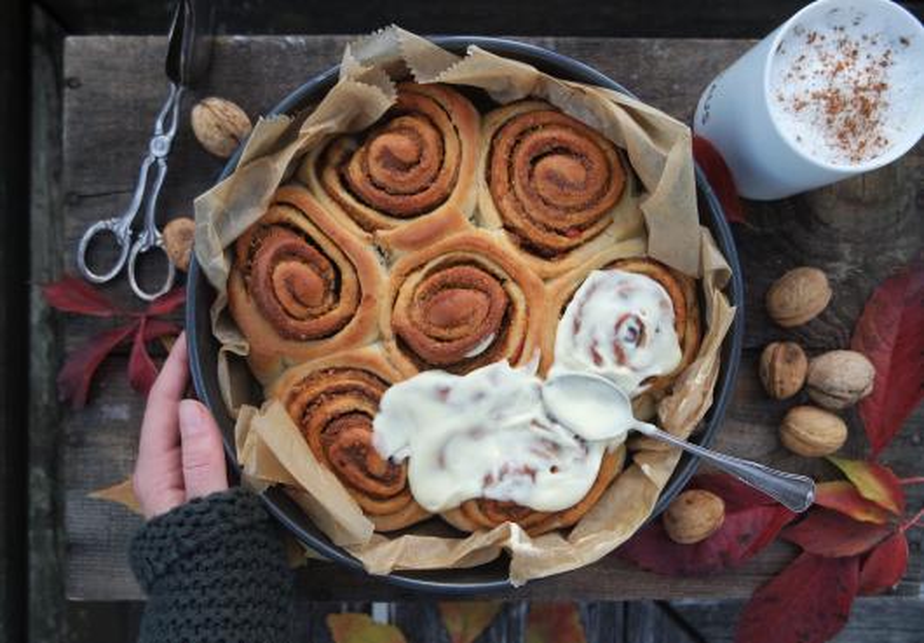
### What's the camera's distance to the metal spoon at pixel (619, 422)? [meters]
Around 0.664 m.

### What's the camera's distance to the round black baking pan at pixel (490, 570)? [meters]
Around 0.681 m.

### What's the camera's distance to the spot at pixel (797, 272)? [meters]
Around 0.721 m.

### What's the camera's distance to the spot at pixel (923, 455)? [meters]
Around 0.755 m.

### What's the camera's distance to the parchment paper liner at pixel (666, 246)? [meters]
Around 0.672 m.

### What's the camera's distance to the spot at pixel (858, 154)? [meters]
Around 0.657 m.

